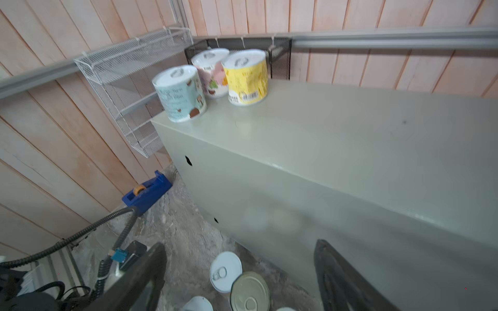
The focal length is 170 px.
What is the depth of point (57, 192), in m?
0.555
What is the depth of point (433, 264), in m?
0.150
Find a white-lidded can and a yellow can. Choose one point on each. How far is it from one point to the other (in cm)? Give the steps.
White-lidded can: pixel (206, 61), depth ≈ 32.2 cm
Yellow can: pixel (244, 66), depth ≈ 26.7 cm
Gap across the image ≈ 7.6 cm
Depth gap = 32.2 - 26.7 = 5.5 cm
Straight-line distance = sqrt(gap across the image^2 + depth gap^2) = sqrt(7.6^2 + 5.5^2) = 9.4 cm
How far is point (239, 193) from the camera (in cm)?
28.7
